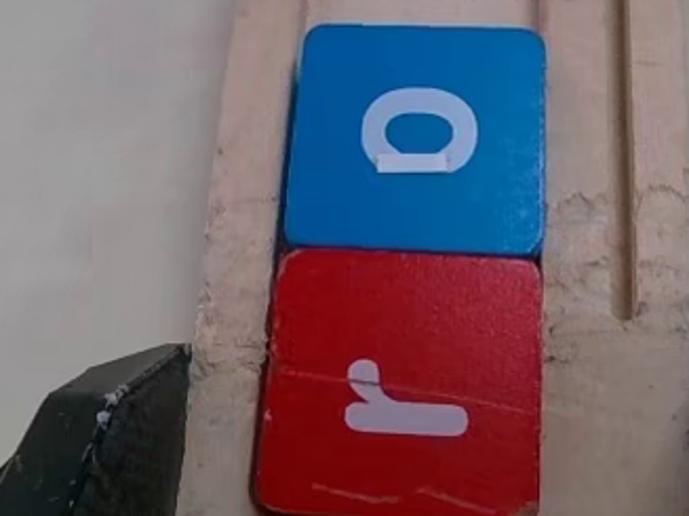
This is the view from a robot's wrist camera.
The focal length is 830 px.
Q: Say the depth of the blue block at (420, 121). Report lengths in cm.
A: ~10.1 centimetres
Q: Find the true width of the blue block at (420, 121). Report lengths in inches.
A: ~1.2 inches
